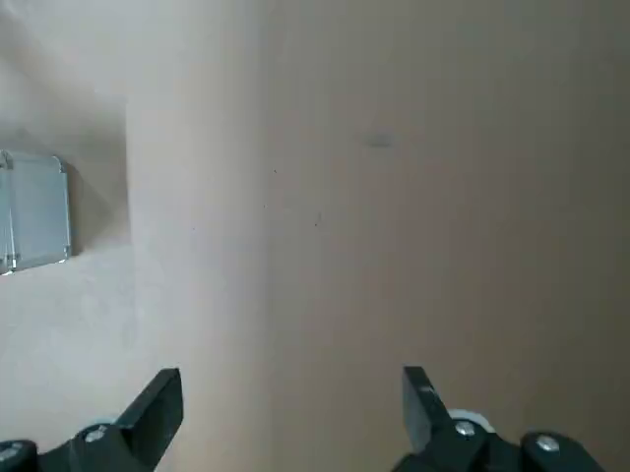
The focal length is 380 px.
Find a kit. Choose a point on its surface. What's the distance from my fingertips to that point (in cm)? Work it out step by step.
Where the fingertips would meet: pixel (295, 371), depth: about 15.6 cm
Kit: pixel (34, 208), depth: about 52.0 cm
Ahead = object depth - fingertip depth = 52.0 - 15.6 = 36.4 cm
Right of the fingertips: about -37.9 cm
Down from the fingertips: about -9.4 cm
Distance = sqrt(ahead^2 + right^2 + down^2) = sqrt(36.4^2 + (-37.9)^2 + (-9.4)^2) = 53.4 cm
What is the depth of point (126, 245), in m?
0.60
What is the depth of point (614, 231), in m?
0.58
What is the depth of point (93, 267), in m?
0.61
